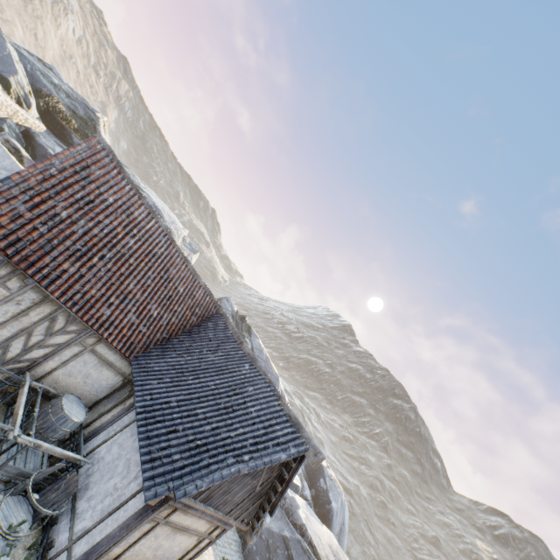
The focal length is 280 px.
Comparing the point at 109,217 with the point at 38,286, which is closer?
the point at 38,286

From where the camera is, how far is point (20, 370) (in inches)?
290

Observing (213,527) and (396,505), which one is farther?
(396,505)

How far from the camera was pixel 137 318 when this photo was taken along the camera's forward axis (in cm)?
896

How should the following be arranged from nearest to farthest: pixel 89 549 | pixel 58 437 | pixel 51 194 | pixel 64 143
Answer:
1. pixel 89 549
2. pixel 51 194
3. pixel 58 437
4. pixel 64 143

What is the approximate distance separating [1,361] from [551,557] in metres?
129

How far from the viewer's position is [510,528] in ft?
257

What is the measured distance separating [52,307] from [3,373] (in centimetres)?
213

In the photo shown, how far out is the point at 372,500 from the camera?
50656 millimetres

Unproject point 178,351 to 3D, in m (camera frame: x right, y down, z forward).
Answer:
(-3.46, 2.44, 9.59)

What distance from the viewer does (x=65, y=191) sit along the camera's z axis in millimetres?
7340

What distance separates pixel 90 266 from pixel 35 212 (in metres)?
1.76

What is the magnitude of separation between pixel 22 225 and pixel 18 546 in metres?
6.85

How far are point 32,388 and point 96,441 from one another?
7.35 feet

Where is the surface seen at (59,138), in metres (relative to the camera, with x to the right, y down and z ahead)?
(-16.98, -10.91, 21.61)

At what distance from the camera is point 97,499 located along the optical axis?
261 inches

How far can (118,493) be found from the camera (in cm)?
655

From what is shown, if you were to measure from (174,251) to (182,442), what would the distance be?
6706mm

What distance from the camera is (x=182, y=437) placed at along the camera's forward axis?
6680mm

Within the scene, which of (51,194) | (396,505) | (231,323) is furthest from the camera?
(396,505)

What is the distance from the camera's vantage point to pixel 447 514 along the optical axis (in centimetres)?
7038

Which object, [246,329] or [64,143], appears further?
[246,329]

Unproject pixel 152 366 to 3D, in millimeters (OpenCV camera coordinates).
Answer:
(-3886, 2631, 8547)
